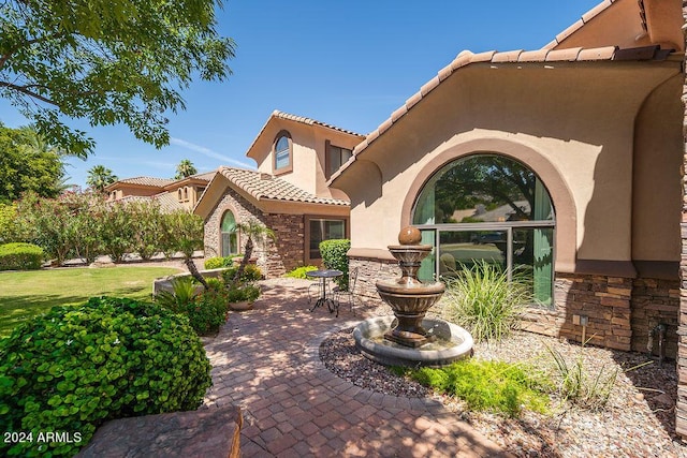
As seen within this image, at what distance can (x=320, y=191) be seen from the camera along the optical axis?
15.6 m

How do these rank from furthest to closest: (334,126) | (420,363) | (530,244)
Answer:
(334,126)
(530,244)
(420,363)

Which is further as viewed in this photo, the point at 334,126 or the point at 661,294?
the point at 334,126

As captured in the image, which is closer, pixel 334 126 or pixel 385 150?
pixel 385 150

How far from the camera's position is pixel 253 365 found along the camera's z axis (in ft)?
17.3

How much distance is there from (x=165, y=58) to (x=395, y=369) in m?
8.74

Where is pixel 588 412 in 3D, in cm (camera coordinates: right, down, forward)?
(319, 238, 376)

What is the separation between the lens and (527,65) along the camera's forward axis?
20.3 feet

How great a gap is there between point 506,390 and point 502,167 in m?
5.32

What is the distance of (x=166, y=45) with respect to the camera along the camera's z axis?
6.98m

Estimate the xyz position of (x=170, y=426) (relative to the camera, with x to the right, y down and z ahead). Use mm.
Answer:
(-1362, 1551, 2275)

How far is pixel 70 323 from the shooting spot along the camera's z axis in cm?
250

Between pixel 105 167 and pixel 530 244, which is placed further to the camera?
pixel 105 167

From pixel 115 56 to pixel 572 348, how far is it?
11897 millimetres

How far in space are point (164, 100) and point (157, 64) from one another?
80 centimetres

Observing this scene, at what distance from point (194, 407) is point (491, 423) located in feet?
11.5

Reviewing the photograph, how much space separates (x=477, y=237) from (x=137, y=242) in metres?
22.0

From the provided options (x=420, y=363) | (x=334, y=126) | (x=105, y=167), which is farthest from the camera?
(x=105, y=167)

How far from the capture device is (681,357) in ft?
10.9

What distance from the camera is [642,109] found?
569 centimetres

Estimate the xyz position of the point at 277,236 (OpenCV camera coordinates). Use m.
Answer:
(-3.25, 0.37, 14.25)

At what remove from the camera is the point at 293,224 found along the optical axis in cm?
1483

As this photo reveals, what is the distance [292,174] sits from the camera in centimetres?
1653
